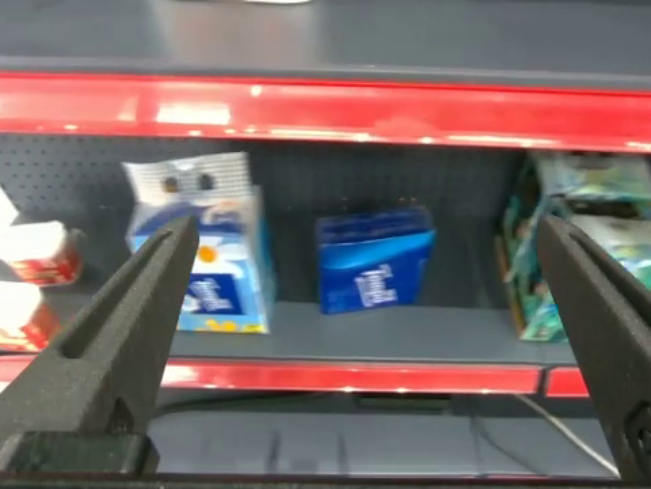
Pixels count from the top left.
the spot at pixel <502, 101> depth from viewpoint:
30.8 cm
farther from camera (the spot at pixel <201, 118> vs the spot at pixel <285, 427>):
The spot at pixel <285, 427>
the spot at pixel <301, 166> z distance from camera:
77.3 cm
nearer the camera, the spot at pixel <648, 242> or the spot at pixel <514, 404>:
The spot at pixel <648, 242>
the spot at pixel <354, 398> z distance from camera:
102.8 cm
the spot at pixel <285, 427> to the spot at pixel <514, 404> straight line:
52.1 cm
